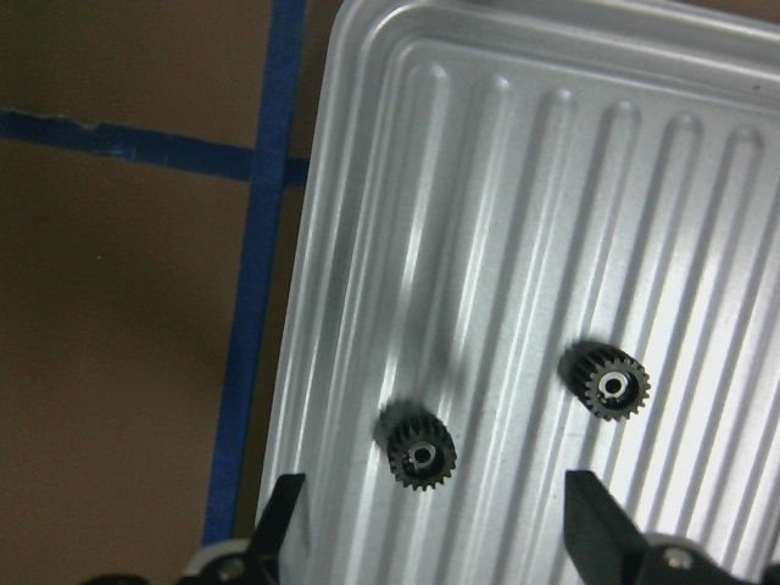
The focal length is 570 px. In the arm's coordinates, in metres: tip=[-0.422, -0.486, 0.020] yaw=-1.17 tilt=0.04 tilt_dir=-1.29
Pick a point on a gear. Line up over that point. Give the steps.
Gear: at (421, 447)
Going straight down, the gripper lands at: (428, 469)
Error right in the image ≈ -0.002 m
Error up in the image ≈ 0.006 m
Image right, in the arm's axes = (cos(yaw), sin(yaw)) = (cos(-1.17), sin(-1.17)) = (0.390, -0.921)
Image up, in the arm's axes = (-sin(yaw), cos(yaw)) = (0.921, 0.390)
Move = error right × image right + error up × image up = -0.002 × (0.390, -0.921) + 0.006 × (0.921, 0.390) = (0.005, 0.004) m
Target = tip + move = (-0.422, -0.486) + (0.005, 0.004) = (-0.417, -0.482) m
Distance to move = √(0.005² + 0.004²) = 0.006 m
Lined up before the move (within 0.02 m)? 0.006 < 0.02, so yes
